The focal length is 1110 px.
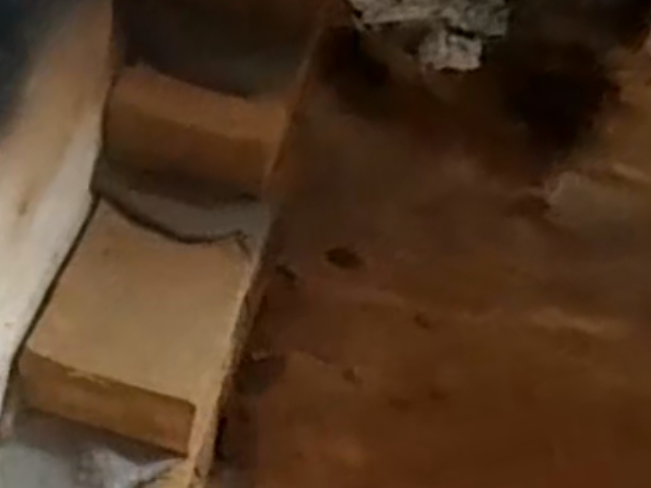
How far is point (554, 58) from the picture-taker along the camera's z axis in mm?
938

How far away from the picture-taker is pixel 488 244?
102.2 centimetres

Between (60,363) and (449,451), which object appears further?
(449,451)

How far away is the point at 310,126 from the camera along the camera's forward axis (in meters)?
0.997

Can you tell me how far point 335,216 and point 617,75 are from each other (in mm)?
258

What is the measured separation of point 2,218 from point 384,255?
53.3 cm

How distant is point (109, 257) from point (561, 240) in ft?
1.523

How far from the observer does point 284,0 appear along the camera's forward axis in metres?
0.723

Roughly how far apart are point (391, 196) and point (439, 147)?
0.198 feet

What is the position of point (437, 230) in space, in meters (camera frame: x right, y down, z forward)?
(0.097, -0.011, 1.023)

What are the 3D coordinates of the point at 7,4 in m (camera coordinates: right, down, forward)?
(-0.139, -0.105, 0.480)

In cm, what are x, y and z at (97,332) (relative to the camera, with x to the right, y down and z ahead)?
(-13.3, 5.1, 63.9)

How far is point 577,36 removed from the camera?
0.924m

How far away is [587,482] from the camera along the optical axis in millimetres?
949

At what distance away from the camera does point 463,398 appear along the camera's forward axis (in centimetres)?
100.6

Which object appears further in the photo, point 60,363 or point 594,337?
point 594,337

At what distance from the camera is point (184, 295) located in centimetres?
66.8

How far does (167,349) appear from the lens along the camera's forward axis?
634mm

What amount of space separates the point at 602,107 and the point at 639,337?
0.219m

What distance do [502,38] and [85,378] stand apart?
496 millimetres
